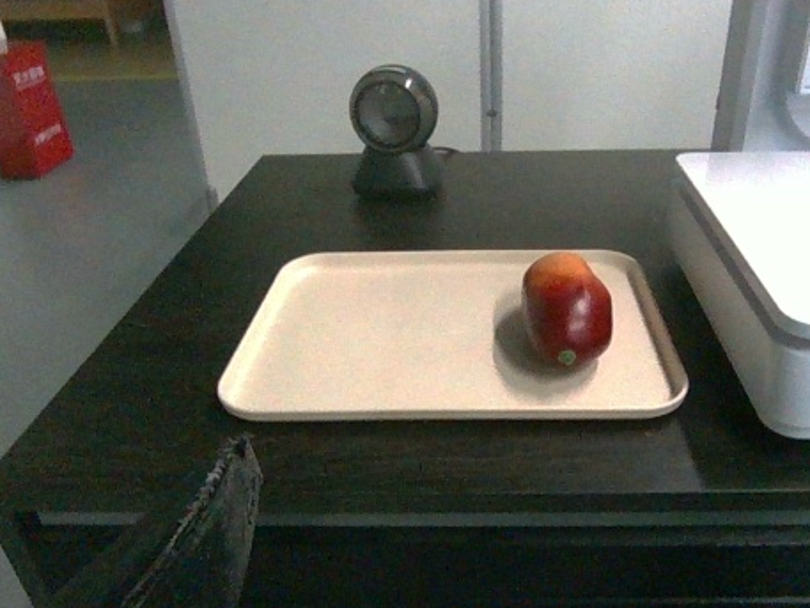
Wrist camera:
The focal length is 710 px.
After the wrist spins the camera 360 degrees about its viewing axis, where does the dark red mango appear, right or left?

Right

After mirroring the image left-to-right, is the dark red mango on the right or left side?

Left

